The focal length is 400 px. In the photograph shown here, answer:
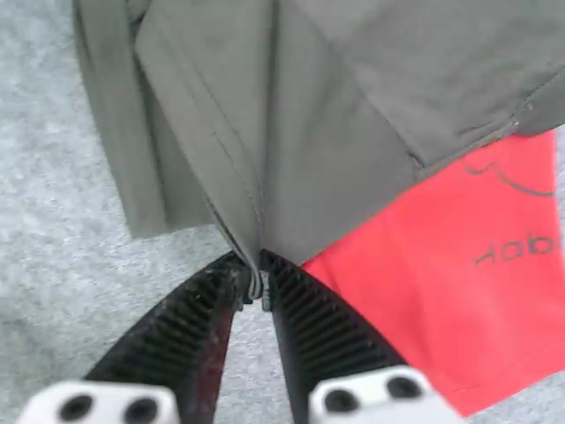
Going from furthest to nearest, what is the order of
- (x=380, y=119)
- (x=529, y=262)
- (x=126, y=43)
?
(x=529, y=262), (x=380, y=119), (x=126, y=43)

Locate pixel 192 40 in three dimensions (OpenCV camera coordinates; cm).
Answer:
(-3.4, -6.8, 16.3)

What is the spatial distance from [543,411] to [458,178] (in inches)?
10.45

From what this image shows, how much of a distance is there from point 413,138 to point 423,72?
0.029 m

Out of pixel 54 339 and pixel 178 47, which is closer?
pixel 178 47

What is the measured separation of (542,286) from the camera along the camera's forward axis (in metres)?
0.226

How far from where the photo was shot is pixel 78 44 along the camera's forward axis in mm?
161

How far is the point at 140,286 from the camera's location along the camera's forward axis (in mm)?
208

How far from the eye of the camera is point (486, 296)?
207mm

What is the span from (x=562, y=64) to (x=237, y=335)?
8.46 inches

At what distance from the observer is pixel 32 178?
0.178m

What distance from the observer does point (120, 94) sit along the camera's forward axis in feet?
0.532

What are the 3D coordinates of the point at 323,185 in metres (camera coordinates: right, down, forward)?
(0.021, -0.010, 0.183)

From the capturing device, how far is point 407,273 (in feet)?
0.636

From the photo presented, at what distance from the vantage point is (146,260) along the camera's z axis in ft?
0.668

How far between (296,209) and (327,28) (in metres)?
0.078

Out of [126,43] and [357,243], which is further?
[357,243]

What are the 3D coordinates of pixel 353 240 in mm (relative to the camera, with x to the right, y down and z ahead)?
(36, 16, 187)

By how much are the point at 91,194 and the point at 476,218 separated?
184mm

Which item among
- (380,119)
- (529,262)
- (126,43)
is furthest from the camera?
(529,262)

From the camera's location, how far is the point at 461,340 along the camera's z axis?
208 millimetres

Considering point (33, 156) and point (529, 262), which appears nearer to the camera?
point (33, 156)

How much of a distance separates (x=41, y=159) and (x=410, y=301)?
18.2 centimetres
